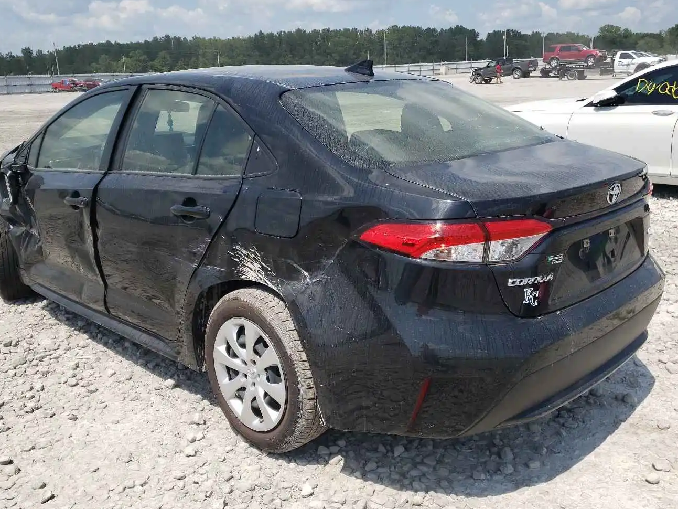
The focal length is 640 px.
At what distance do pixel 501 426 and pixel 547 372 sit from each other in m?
0.27

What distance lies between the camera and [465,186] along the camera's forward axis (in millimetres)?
2311

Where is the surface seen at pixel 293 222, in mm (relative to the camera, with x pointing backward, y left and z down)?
(-2526, 181, -125)

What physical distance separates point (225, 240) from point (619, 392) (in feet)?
7.11

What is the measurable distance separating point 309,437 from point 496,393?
84cm

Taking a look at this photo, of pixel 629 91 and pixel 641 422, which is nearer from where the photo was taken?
pixel 641 422

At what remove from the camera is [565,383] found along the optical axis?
8.20 feet

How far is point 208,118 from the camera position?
3.03m

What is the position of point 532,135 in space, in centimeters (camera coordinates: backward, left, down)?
(-320, -96, -59)

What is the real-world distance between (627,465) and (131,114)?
2967mm

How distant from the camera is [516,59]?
152 ft

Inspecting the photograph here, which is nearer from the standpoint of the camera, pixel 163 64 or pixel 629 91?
pixel 629 91

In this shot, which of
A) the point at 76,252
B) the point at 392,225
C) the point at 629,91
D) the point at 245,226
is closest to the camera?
the point at 392,225

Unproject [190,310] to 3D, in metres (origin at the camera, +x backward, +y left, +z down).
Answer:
(-3.01, 0.71, 0.27)

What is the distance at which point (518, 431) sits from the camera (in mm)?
3062

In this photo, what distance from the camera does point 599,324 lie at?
254 cm

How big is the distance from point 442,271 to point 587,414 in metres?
1.47

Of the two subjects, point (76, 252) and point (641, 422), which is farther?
point (76, 252)

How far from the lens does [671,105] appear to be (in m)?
6.98

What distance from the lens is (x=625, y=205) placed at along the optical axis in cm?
271

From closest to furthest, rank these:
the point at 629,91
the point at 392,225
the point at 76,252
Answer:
the point at 392,225
the point at 76,252
the point at 629,91

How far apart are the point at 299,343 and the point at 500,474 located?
105 cm

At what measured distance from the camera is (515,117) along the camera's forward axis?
3518mm
